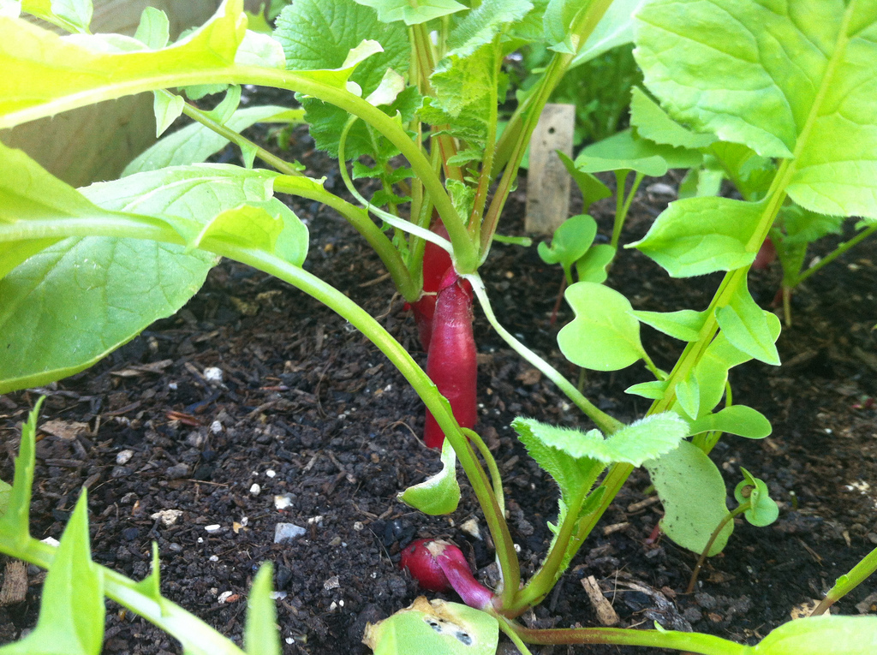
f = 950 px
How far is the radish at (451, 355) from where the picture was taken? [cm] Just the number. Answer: 30.3
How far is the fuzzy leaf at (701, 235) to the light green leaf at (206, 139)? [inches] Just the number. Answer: 7.2
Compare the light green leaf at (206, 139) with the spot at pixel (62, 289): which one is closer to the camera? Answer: spot at pixel (62, 289)
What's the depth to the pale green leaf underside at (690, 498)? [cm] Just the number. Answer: 27.1
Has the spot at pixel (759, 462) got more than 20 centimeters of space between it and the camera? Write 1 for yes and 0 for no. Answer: 1
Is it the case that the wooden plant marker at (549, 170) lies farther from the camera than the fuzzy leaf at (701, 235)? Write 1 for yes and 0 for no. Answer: 1
